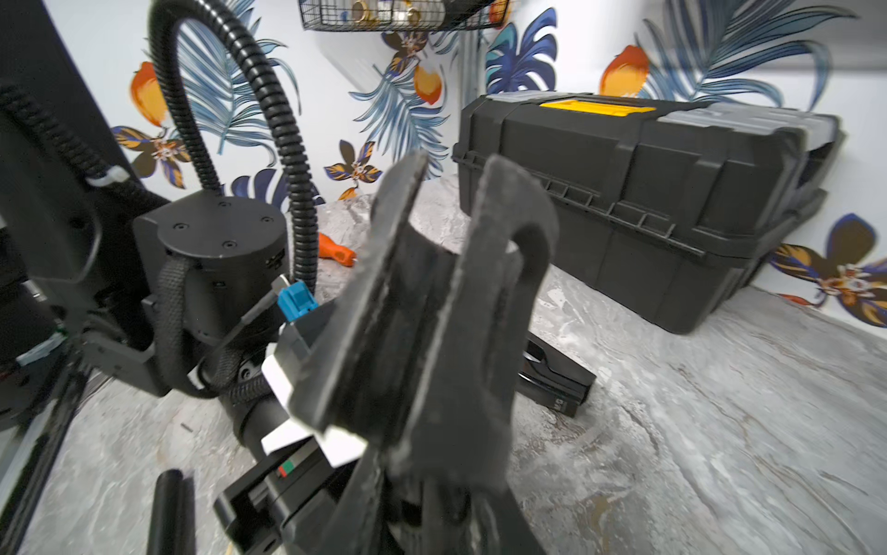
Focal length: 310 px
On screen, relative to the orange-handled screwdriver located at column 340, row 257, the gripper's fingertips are lower.
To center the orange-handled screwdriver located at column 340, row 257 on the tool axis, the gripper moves 13.6 centimetres left and 9.9 centimetres down.
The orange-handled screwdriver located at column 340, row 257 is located 39.3 centimetres from the end effector's fingertips.
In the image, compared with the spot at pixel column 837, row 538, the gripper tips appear higher.
